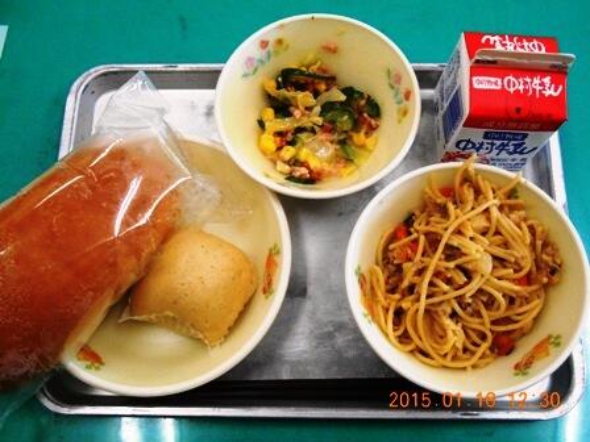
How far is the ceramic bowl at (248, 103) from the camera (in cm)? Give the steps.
Opposite edges: (214, 105), (421, 105)
True size ~ 13.8 cm
Size in pixels = 421 - 214 = 207 px
Focal length ~ 700 px
Distance from the camera = focal length * true size / size in pixels = 700 * 13.8 / 207 = 46.7 cm
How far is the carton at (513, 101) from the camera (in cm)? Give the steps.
Opposite edges: (506, 34), (507, 169)
True size ~ 8.7 cm
Size in pixels = sqrt((507 - 506)**2 + (169 - 34)**2) = 135 px
Distance from the camera = focal length * true size / size in pixels = 700 * 8.7 / 135 = 45.1 cm
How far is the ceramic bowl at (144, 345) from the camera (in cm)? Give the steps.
Opposite edges: (221, 149), (91, 385)
True size ~ 17.0 cm
Size in pixels = sqrt((221 - 91)**2 + (385 - 149)**2) = 269 px
Distance from the camera = focal length * true size / size in pixels = 700 * 17.0 / 269 = 44.2 cm
